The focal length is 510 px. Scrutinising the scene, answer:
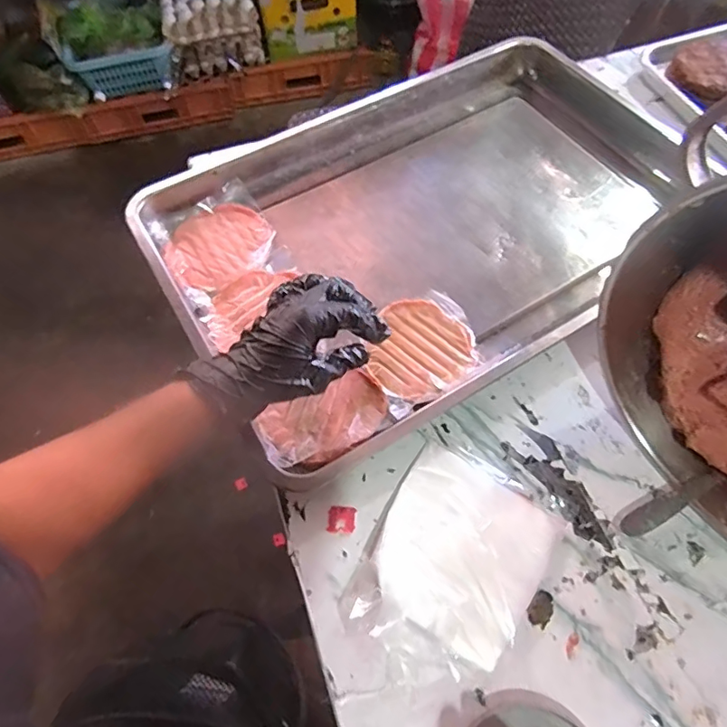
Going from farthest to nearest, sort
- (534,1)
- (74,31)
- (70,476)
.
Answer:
(74,31) > (534,1) > (70,476)

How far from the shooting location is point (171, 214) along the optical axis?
586 millimetres

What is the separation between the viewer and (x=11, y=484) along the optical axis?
32.4 cm

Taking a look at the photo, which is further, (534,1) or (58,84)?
(58,84)

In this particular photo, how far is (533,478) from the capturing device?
17.70 inches

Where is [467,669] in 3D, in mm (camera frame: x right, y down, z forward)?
(77, 227, 376)

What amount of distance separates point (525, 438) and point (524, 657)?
17.8 centimetres

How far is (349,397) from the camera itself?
475mm

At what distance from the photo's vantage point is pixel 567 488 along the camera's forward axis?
444mm

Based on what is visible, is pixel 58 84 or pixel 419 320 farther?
pixel 58 84

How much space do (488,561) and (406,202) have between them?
0.41 metres

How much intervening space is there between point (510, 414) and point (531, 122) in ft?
1.38

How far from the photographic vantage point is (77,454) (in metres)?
0.35

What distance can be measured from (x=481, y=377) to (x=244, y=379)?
207mm

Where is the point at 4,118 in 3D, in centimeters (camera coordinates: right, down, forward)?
(-117.5, -79.9, 165.9)

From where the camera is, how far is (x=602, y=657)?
1.253ft

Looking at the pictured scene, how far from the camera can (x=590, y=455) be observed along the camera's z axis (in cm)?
45.9

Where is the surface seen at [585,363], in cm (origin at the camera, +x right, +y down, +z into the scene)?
(22.1, 0.0, 50.5)

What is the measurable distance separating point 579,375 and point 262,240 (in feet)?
1.19

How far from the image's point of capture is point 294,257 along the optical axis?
0.56 meters

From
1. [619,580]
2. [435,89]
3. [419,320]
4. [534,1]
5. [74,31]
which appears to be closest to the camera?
[619,580]

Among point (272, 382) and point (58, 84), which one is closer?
point (272, 382)

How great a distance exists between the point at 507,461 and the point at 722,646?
203 millimetres
